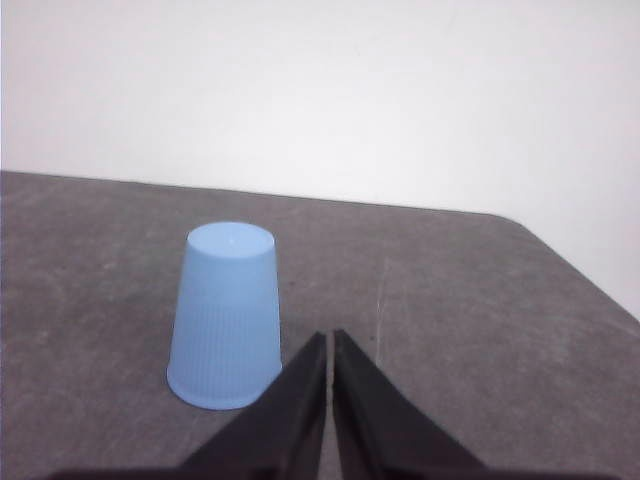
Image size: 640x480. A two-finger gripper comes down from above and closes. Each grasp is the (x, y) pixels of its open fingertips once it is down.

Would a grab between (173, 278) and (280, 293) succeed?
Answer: Yes

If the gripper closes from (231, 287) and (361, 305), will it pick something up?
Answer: No

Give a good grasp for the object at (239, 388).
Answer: [[163, 282], [290, 284]]

